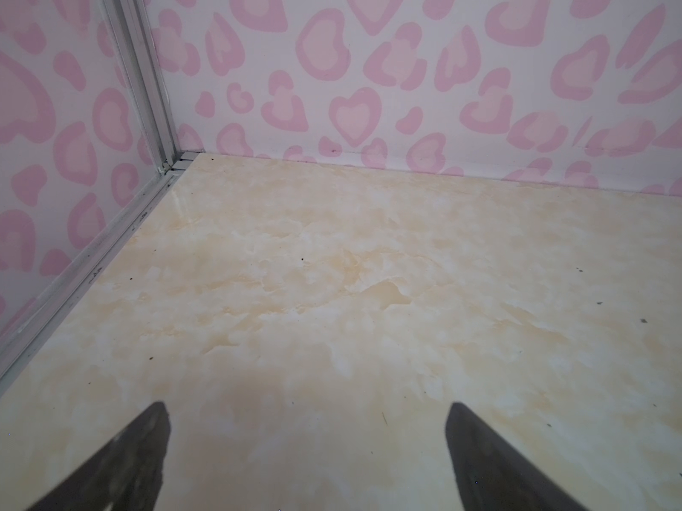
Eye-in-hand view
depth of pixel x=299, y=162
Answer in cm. Approximately 42.1 centimeters.
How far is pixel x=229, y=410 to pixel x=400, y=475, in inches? My estimate is 4.4 inches.
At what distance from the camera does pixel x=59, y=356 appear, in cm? It's about 18.6 centimeters away.
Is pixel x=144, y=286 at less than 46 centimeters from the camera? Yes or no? Yes
